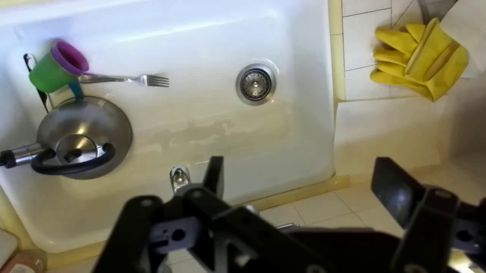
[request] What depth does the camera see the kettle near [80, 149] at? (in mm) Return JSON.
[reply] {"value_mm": 570}
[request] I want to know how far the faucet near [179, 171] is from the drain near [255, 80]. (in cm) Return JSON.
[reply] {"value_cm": 43.1}
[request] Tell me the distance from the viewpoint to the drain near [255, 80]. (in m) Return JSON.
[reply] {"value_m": 0.756}
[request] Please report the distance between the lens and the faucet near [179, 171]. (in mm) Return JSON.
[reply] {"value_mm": 396}
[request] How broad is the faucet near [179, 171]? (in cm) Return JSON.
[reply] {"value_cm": 2.7}
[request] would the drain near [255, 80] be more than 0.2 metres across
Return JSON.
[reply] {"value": false}
